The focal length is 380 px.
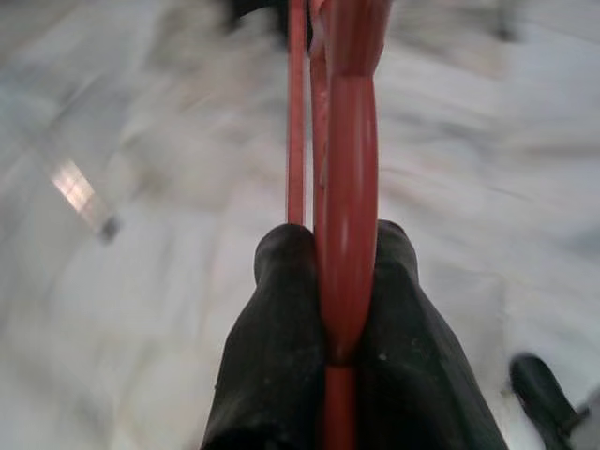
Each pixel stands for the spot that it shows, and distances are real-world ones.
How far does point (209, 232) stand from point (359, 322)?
751mm

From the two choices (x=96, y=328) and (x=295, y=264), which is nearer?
(x=295, y=264)

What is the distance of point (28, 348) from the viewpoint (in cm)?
76.1

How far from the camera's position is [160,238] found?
2.604ft

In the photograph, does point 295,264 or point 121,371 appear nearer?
point 295,264

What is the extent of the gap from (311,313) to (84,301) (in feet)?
2.800

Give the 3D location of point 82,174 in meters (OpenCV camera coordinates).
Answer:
(-0.506, -0.119, 0.866)

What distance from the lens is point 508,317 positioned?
0.658m

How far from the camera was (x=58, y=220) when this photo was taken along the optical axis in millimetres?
835

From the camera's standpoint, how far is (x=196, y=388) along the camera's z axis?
65.9 centimetres

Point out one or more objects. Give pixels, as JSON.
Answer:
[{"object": "red hanger", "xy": [346, 188]}]

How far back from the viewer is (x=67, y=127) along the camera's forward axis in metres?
0.921

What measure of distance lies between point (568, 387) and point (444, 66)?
70.2 centimetres

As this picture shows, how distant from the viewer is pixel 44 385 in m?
0.719

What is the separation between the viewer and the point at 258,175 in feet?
2.692

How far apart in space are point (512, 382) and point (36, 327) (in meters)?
0.912

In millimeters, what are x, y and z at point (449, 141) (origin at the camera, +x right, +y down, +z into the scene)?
(327, -186, 820)
